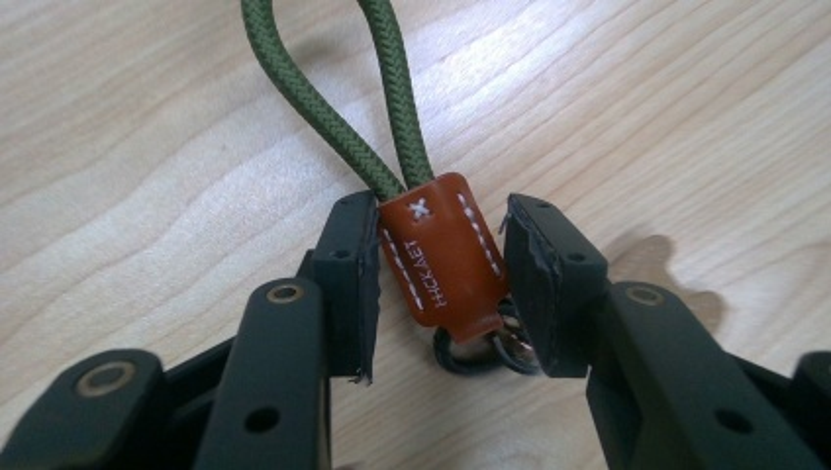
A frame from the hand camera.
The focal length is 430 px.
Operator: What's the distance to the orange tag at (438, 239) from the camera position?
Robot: 0.097 metres
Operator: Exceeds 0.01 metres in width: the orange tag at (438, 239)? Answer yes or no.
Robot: yes
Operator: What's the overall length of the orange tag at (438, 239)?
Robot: 0.038 metres
